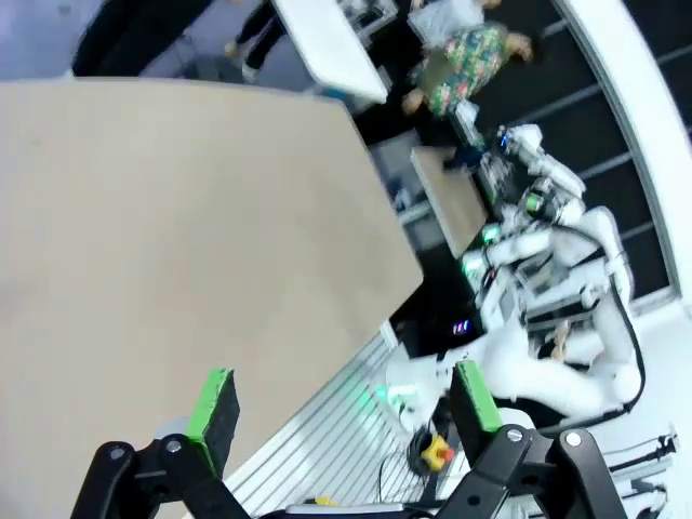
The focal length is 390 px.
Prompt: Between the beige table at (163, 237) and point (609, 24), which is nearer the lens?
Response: The beige table at (163, 237) is closer to the camera.

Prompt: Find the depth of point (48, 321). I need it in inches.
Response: 13.1 in.

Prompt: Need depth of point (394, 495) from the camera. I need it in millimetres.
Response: The depth is 939 mm.

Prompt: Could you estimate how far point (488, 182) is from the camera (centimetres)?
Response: Looks like 397.6 cm.

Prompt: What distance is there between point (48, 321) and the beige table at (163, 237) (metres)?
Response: That's roughly 0.206 m.

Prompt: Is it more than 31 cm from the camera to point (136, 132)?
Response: Yes.

